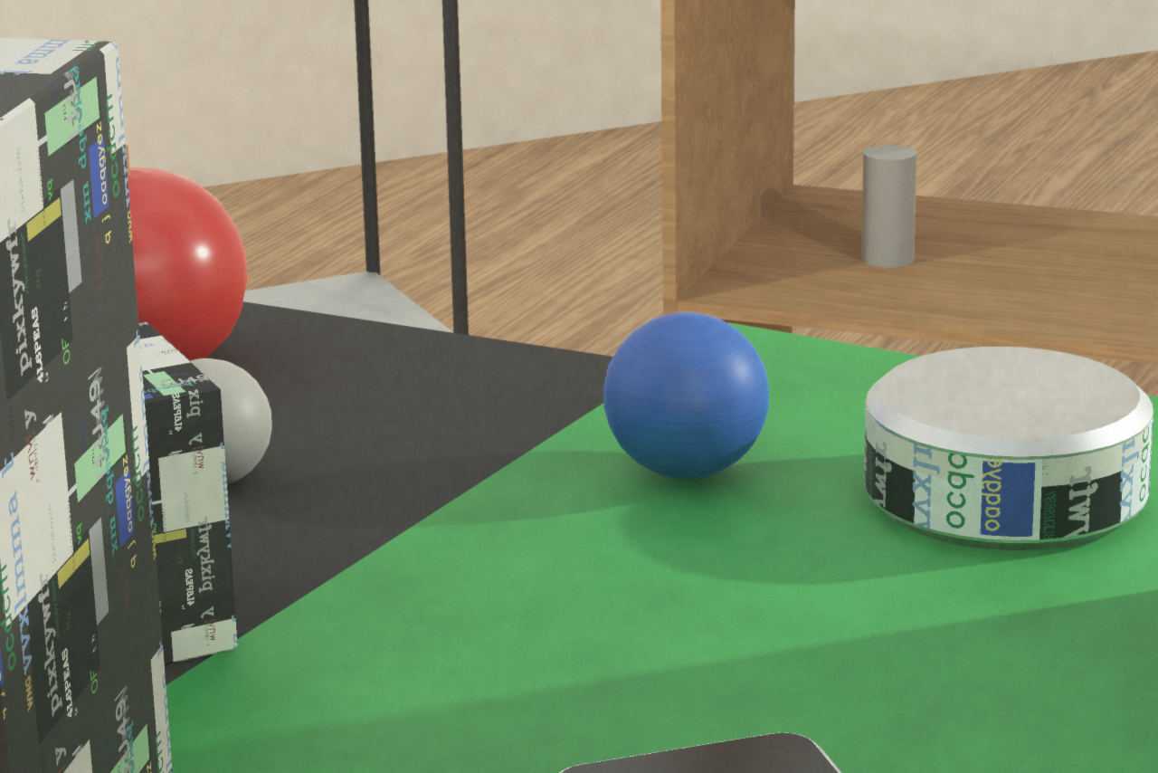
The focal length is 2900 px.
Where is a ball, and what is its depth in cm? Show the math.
Pixel: (686, 395)
Edge pixels: (603, 395), (768, 395)
Size in the image = 768 − 603 = 165 px
Actual size ≈ 5.0 cm
Depth = focal length × actual size ÷ size in the image = 2900 × 5.0 ÷ 165 = 87.9 cm
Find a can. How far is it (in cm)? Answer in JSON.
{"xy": [1008, 447], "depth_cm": 83.0}
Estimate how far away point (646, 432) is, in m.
0.874
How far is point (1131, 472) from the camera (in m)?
0.846
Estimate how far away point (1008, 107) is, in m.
3.599
